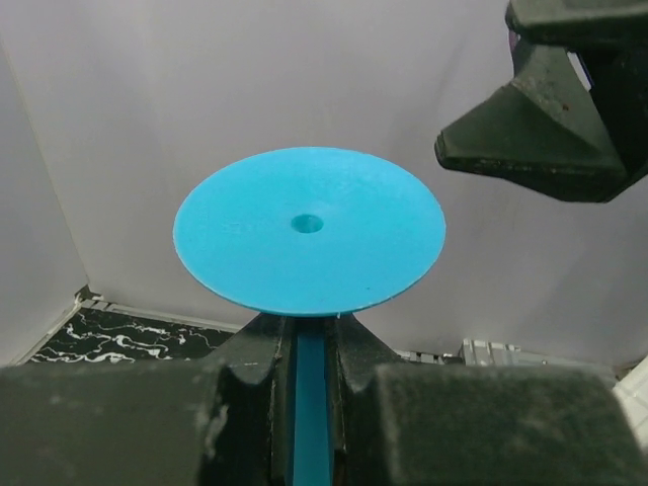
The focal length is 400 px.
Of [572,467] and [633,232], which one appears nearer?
[572,467]

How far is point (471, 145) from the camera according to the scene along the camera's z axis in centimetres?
14.0

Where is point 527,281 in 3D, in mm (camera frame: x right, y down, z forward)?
(319, 55, 598)

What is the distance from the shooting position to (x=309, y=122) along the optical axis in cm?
51.1

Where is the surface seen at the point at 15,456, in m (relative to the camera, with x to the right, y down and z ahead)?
(-0.022, 0.016, 0.029)

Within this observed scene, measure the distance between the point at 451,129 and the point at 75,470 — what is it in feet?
0.472

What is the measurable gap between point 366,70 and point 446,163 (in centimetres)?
36.8

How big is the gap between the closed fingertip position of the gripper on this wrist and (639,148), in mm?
137

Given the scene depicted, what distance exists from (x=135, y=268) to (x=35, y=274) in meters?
0.161

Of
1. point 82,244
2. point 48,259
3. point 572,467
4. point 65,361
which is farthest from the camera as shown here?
point 82,244

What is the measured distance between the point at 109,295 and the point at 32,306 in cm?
14.8

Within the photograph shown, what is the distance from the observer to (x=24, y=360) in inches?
25.51

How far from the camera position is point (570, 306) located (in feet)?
2.001

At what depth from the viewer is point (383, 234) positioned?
0.325ft

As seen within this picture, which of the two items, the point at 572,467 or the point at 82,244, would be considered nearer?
the point at 572,467

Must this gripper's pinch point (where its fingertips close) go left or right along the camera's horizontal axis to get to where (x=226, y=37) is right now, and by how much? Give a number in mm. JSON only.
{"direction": "left", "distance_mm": 107}

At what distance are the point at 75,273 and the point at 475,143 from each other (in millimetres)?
836

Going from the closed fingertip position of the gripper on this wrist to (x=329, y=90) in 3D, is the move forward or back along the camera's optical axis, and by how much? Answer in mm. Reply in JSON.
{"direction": "forward", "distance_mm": 334}

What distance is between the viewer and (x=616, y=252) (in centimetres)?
54.4

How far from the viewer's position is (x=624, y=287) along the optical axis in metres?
0.576

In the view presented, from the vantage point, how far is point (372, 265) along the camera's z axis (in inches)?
3.54

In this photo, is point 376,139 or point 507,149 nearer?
point 507,149

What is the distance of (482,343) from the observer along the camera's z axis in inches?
27.20

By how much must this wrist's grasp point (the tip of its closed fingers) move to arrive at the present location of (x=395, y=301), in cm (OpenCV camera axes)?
(13.3, 7.4, 51.4)

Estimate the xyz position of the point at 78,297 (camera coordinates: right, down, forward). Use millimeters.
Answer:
(-480, 104, 791)

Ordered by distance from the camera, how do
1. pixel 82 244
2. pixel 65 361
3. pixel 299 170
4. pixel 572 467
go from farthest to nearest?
pixel 82 244
pixel 65 361
pixel 299 170
pixel 572 467

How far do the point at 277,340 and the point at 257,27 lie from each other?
0.462 m
